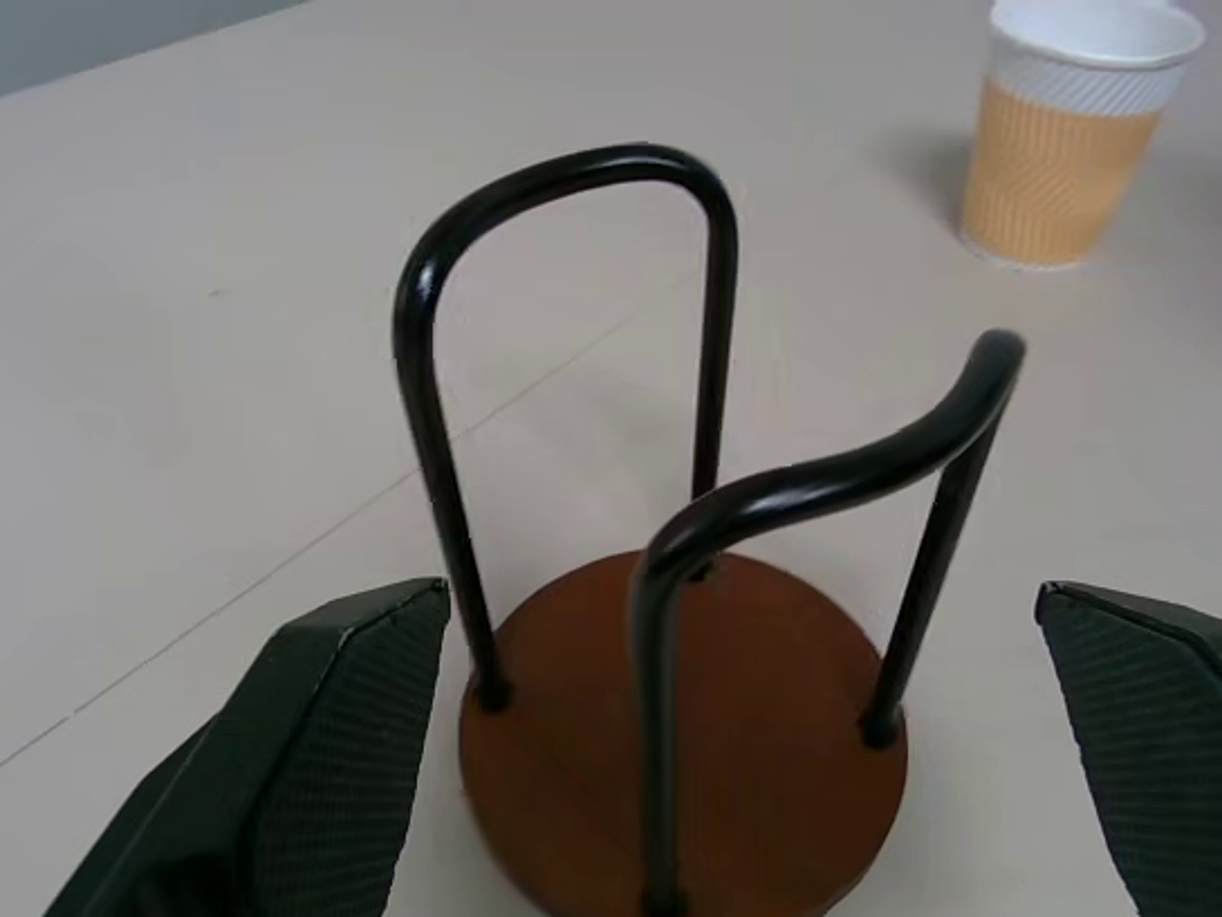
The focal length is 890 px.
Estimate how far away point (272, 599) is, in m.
0.240
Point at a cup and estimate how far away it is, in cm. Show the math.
Location: (1084, 72)
Edge pixels: (978, 117), (1147, 143)
Span in the image = √((1147 − 978)² + (143 − 117)²) = 171 px
True span ≈ 5.9 cm
Depth = focal length × true span / span in the image = 890 × 5.9 / 171 = 30.7 cm
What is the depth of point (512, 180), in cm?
12.2
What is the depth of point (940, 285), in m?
0.336
